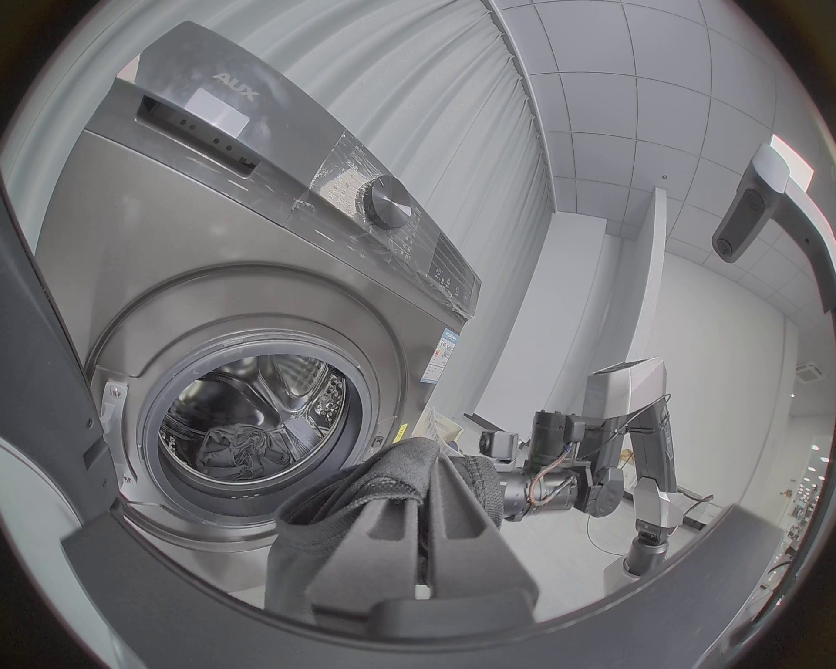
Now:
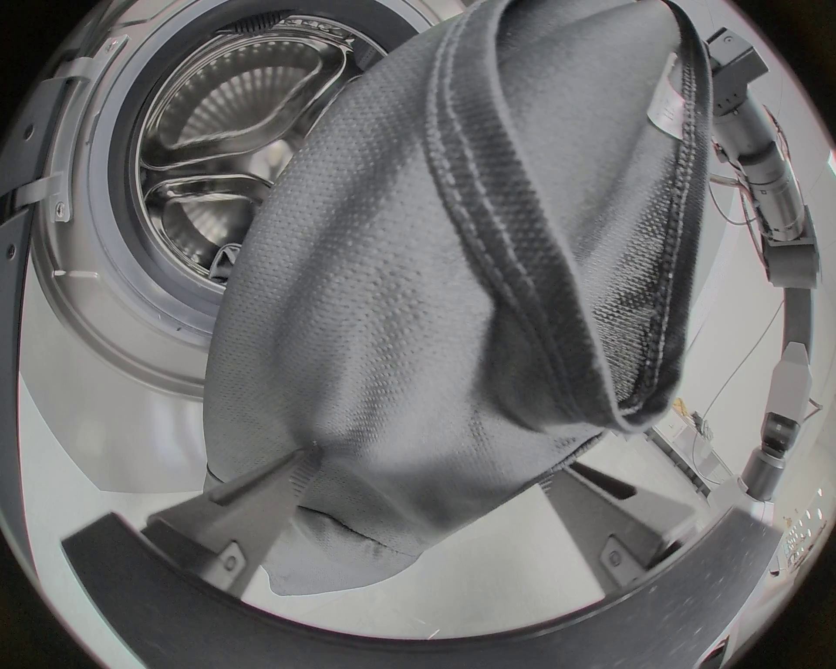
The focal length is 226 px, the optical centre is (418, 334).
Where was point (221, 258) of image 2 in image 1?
[207, 441]
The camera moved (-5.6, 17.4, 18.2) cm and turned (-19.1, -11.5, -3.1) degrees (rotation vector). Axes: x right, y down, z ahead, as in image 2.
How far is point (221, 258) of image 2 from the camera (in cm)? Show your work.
Match in image 1: (207, 441)
Lens distortion: too large to triangulate
Depth by eye ≈ 25.7 cm
